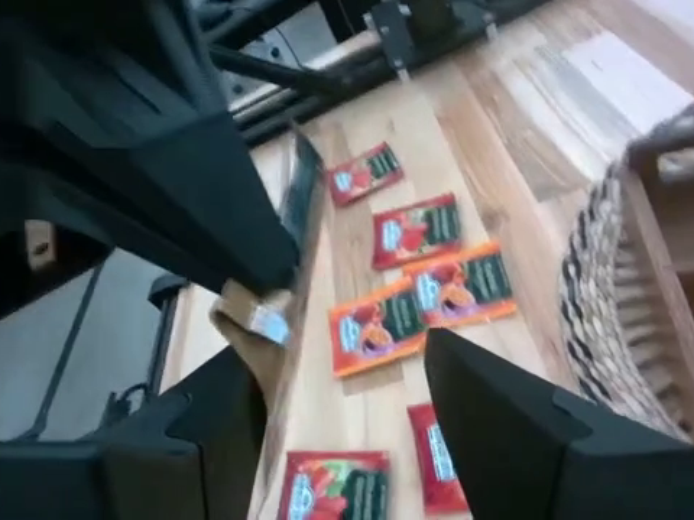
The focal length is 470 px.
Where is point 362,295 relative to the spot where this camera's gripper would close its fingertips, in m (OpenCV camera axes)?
(0.011, 0.010, 0.284)

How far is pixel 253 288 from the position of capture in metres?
0.089

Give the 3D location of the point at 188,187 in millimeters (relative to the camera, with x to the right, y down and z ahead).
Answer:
(-30, -14, 86)

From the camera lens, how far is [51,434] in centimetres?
176.1

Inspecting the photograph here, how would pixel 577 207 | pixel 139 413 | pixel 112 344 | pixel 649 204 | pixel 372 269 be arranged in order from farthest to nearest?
pixel 112 344, pixel 372 269, pixel 577 207, pixel 649 204, pixel 139 413

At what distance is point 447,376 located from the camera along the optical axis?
95mm

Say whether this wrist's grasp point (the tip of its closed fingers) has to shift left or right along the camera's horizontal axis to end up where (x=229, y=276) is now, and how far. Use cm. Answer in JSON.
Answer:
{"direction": "left", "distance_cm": 2.3}

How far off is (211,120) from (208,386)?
0.176 ft

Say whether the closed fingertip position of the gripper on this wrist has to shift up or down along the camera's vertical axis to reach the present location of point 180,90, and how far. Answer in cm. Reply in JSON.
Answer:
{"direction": "up", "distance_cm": 5.5}

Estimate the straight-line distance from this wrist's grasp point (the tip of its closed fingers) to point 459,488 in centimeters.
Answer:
20.2

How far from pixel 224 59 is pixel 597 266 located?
1.534 ft

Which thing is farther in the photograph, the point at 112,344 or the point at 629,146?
the point at 112,344

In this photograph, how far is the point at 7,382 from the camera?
2.131 m

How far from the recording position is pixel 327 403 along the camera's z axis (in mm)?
341

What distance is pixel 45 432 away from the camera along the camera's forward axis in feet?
5.858

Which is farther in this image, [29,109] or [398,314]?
[398,314]

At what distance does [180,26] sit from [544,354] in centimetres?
27.8

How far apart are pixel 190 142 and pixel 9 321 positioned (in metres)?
3.116

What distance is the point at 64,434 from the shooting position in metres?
1.728

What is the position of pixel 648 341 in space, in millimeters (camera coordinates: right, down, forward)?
(168, 46, 277)

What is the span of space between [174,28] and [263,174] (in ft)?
1.625

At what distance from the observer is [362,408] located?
0.328 m

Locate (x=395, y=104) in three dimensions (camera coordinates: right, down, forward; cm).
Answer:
(5.5, -18.1, 55.3)

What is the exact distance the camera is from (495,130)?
45.1cm

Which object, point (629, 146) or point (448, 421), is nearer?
point (448, 421)

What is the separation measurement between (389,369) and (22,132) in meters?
0.284

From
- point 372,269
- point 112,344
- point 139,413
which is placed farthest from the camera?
point 112,344
